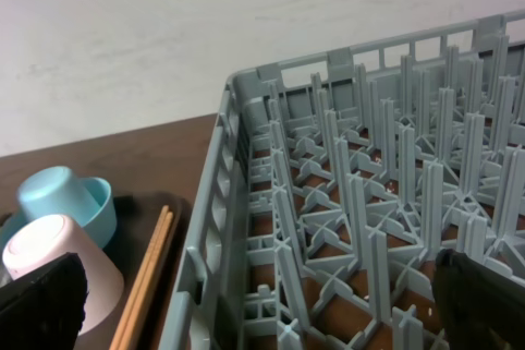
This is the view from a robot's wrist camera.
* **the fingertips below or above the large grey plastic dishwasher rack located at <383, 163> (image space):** below
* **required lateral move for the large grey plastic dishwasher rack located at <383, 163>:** right
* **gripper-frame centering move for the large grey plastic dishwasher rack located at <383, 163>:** right: 13.8 centimeters and down: 9.3 centimeters
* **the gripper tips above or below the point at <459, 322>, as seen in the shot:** above
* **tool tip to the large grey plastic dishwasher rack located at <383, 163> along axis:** 26.6 centimeters
